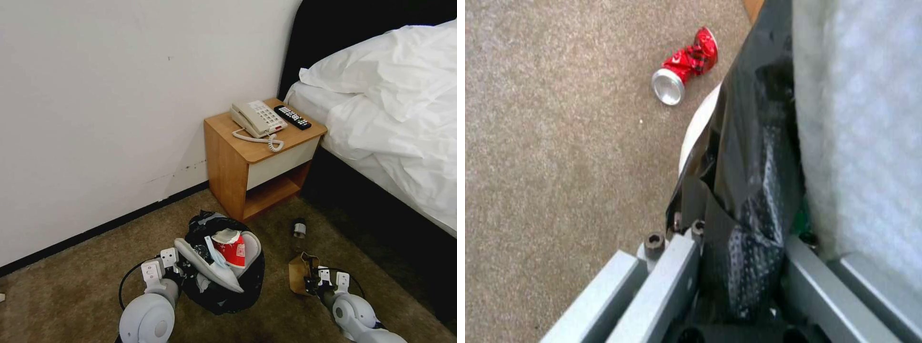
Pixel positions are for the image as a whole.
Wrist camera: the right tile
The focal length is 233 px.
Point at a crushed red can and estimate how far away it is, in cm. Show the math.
Position in the image: (684, 66)
Edge pixels: (673, 54), (696, 76)
Span in pixels = sqrt((696 - 673)^2 + (76 - 54)^2) = 32 px
Physical span: about 5.1 cm
Distance = focal length * physical span / span in pixels = 233 * 5.1 / 32 = 37.1 cm
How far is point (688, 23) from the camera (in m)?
0.448
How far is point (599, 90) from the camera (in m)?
0.369
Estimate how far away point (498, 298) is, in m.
0.275
